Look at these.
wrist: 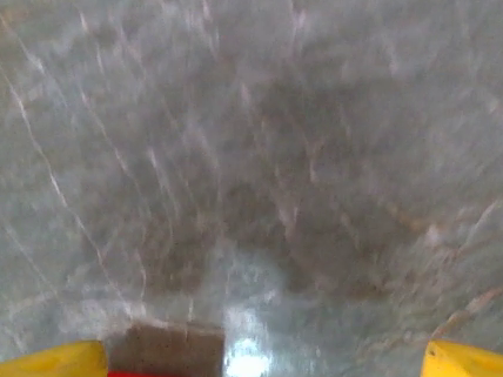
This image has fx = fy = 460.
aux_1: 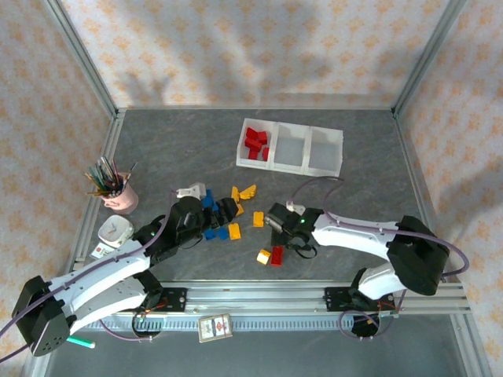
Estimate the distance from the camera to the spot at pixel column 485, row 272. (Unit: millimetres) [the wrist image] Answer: 109 mm.
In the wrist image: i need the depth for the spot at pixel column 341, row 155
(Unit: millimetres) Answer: It's roughly 109 mm from the lens.
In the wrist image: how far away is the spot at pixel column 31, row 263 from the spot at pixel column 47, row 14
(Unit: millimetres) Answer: Estimated: 64 mm.
